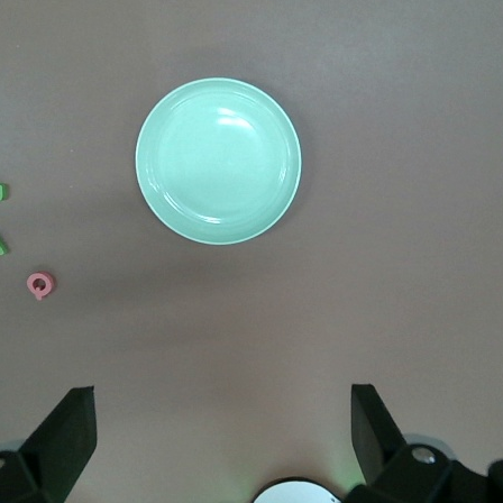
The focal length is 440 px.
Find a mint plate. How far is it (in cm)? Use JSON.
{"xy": [217, 162], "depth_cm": 53.9}
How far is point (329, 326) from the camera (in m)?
0.60
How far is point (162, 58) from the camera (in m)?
0.51
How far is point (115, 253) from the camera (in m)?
0.57
